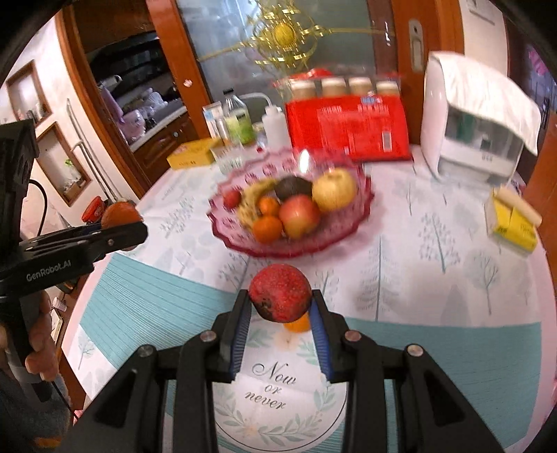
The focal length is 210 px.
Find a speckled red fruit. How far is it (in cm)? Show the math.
Pixel: (280, 293)
Opposite edges: (267, 266), (295, 321)
Size in the image = √((295 − 267)² + (321 − 266)²) = 62 px
True size ≈ 3.3 cm
Distance = focal length × true size / size in the image = 210 × 3.3 / 62 = 11.2 cm
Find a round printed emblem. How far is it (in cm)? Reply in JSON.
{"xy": [275, 382], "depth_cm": 22.6}
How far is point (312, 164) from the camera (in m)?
0.412
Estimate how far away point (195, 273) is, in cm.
35.6
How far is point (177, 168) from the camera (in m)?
0.635
